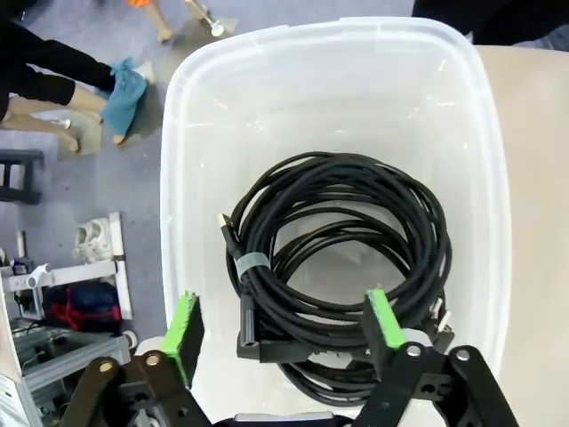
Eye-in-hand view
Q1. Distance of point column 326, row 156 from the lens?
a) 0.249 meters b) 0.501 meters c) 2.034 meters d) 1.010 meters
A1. a) 0.249 meters

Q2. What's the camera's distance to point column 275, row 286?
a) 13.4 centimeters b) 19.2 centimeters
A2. b) 19.2 centimeters

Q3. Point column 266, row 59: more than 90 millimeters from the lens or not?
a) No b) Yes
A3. b) Yes

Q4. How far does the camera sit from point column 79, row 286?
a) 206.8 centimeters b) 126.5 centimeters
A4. b) 126.5 centimeters

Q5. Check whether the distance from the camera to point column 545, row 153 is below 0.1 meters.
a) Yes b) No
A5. b) No

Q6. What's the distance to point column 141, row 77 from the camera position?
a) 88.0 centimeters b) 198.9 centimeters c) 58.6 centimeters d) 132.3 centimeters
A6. d) 132.3 centimeters

